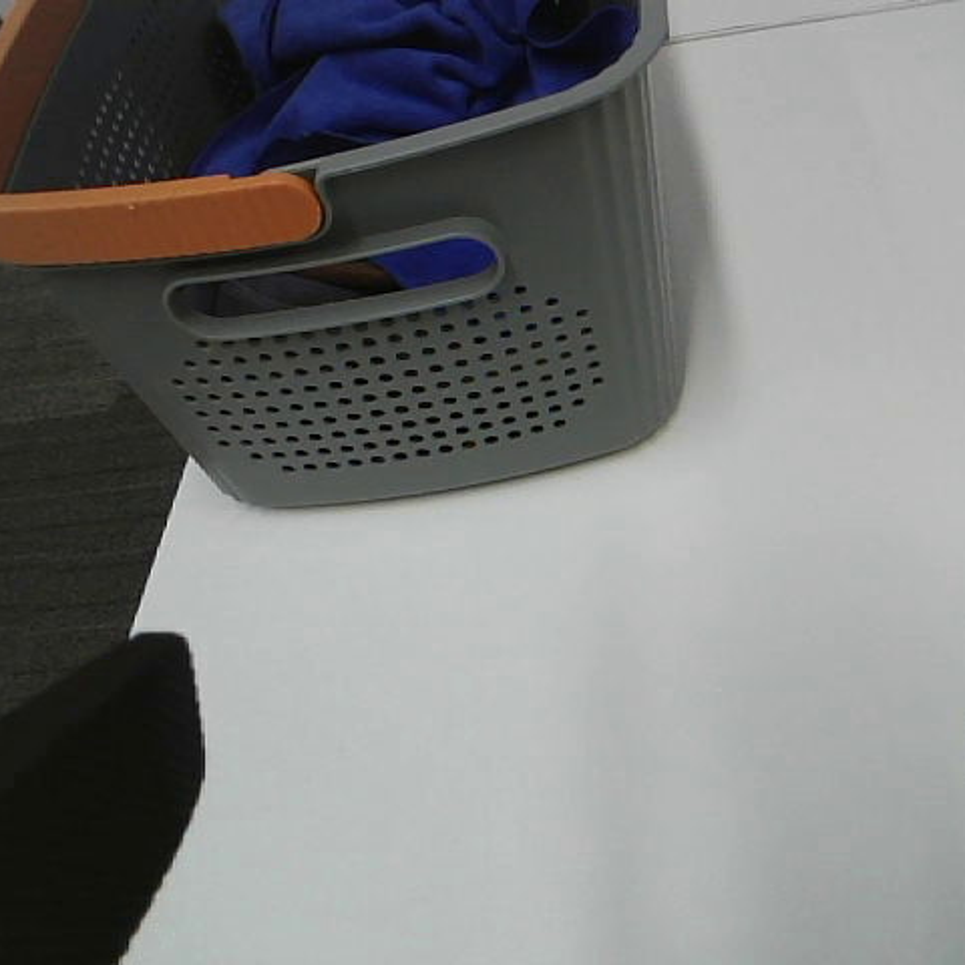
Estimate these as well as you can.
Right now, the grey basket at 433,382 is 28.9 cm from the gripper tips.
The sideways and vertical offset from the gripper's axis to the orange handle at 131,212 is 14.0 cm left and 2.8 cm up.
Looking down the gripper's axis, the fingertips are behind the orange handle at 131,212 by 21.9 cm.
